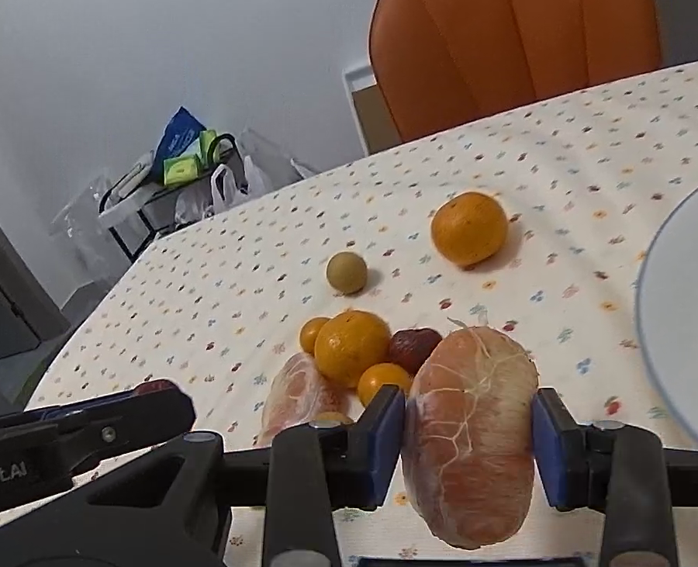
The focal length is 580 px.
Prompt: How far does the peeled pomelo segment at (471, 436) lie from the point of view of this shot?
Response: roughly 117 mm

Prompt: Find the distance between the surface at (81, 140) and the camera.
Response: roughly 2325 mm

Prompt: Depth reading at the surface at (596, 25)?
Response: roughly 786 mm

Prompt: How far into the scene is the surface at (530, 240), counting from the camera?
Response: roughly 318 mm

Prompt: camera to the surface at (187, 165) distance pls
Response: roughly 2033 mm

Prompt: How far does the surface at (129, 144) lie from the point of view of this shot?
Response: roughly 2285 mm

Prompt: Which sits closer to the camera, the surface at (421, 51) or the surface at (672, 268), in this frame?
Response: the surface at (672, 268)

